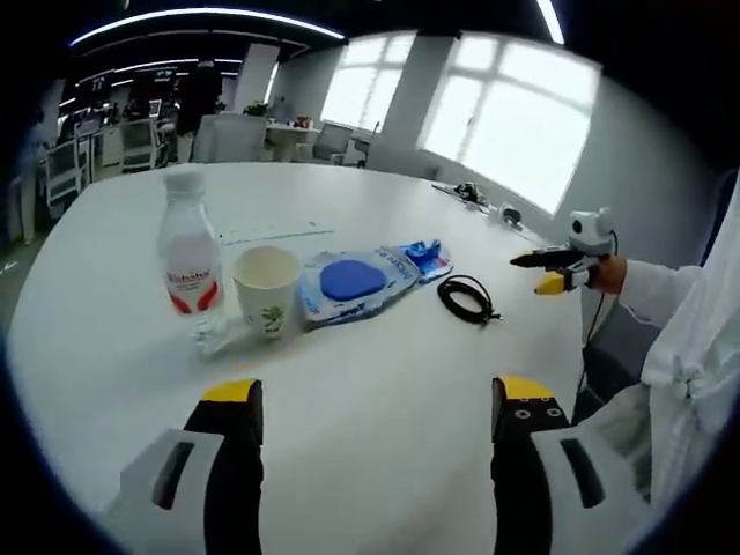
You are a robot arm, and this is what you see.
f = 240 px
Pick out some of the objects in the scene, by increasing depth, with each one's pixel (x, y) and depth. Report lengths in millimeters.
1. clear plastic bottle: [189, 246], 133 mm
2. white paper cup: [265, 278], 225 mm
3. blue wet wipes pack: [400, 274], 402 mm
4. black coiled cable: [451, 285], 446 mm
5. office chair: [224, 138], 1076 mm
6. green potted plant: [256, 109], 2481 mm
7. office chair: [330, 146], 2685 mm

